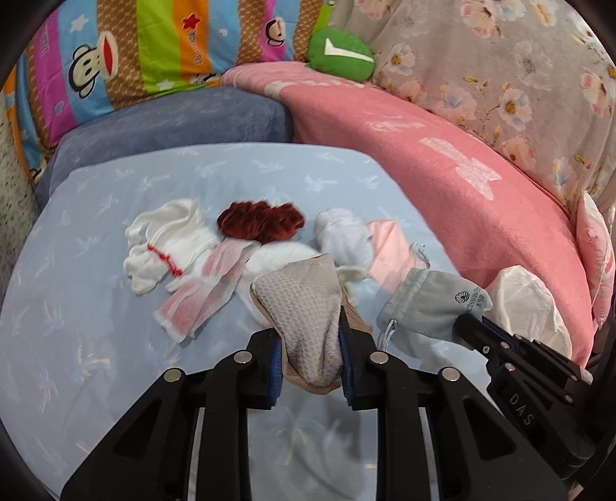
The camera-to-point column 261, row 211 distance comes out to 229 mm.
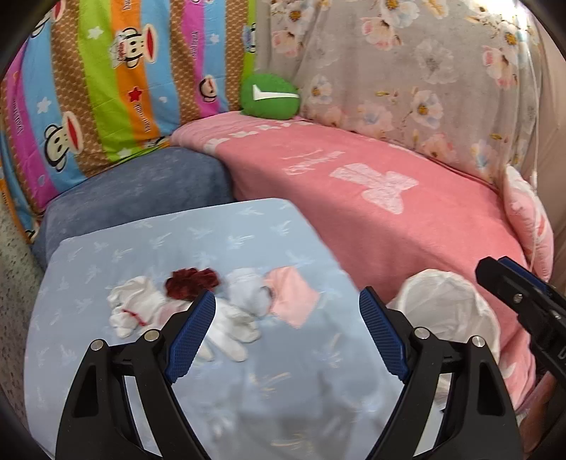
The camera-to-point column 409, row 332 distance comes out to 72 mm.
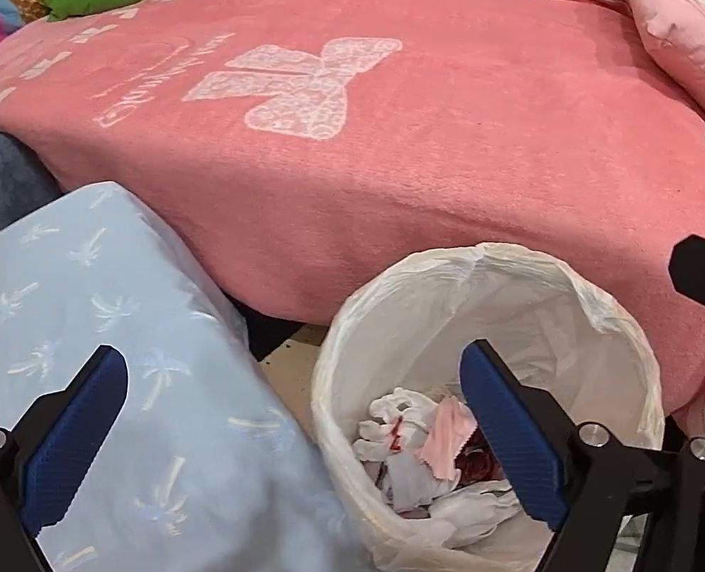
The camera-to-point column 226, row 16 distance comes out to 671 mm.
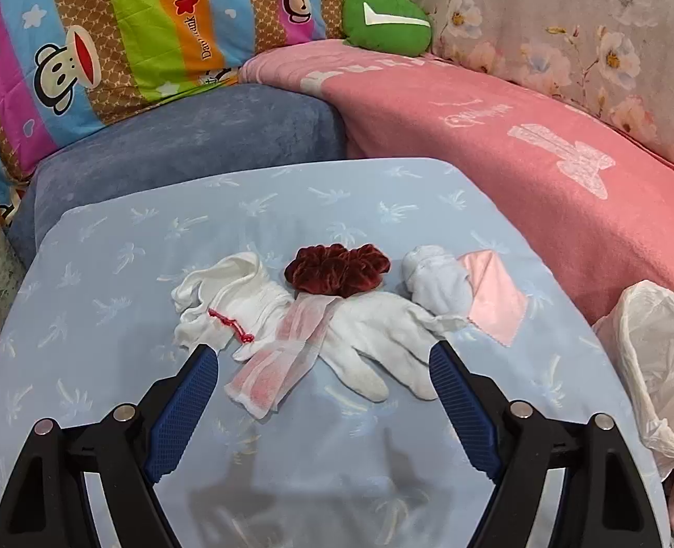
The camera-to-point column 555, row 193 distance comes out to 390 mm.
